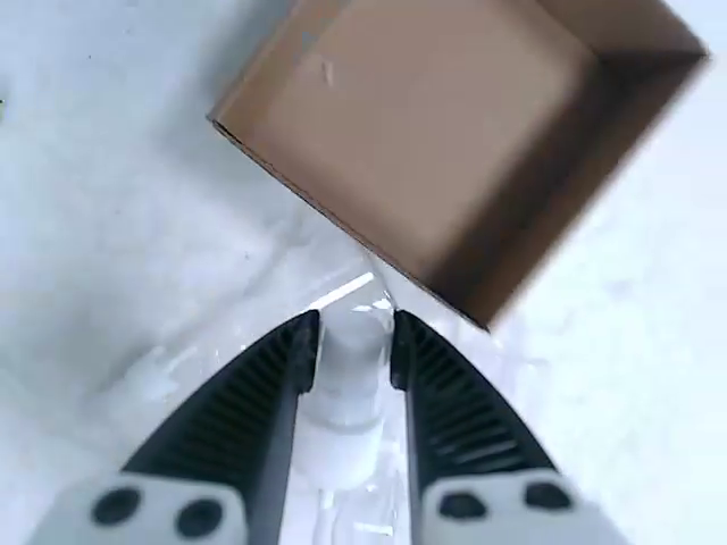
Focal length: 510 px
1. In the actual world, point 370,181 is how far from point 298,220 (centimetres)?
It comes to 4.5 cm.
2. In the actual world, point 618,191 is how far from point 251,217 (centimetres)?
It comes to 20.2 cm.
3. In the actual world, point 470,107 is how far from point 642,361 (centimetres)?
It comes to 17.2 cm.
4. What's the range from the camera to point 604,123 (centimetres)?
Point 604,123 sits about 28.2 cm away.
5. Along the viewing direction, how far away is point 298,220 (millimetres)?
Its depth is about 276 mm.
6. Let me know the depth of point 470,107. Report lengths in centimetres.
Somewhere near 27.8 cm.
